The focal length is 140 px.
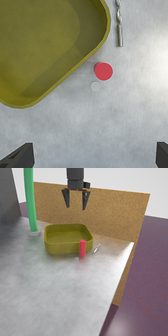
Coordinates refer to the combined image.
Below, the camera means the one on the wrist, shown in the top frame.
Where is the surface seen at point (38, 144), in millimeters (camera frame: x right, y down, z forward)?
(-118, 157, 362)

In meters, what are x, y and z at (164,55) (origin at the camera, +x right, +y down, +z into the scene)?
(0.186, -0.066, 0.310)

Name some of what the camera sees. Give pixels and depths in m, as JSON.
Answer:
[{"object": "bin", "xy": [35, 45], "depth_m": 0.315}, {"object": "cylinder", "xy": [103, 71], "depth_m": 0.236}, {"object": "coin", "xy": [95, 86], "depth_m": 0.327}]

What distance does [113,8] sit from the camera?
0.298 metres

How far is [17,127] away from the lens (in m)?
0.356

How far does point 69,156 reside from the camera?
36.5 centimetres

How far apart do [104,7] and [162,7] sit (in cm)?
14.7

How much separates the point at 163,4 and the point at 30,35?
0.299 meters

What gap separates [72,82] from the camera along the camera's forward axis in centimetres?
33.0

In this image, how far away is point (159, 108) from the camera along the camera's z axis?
33.2cm

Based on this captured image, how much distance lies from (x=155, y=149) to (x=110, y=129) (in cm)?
13.0

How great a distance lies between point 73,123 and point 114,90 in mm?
134

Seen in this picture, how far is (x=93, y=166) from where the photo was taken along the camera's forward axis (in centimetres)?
36.7

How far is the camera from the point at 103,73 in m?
0.236

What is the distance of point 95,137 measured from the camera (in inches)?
13.87
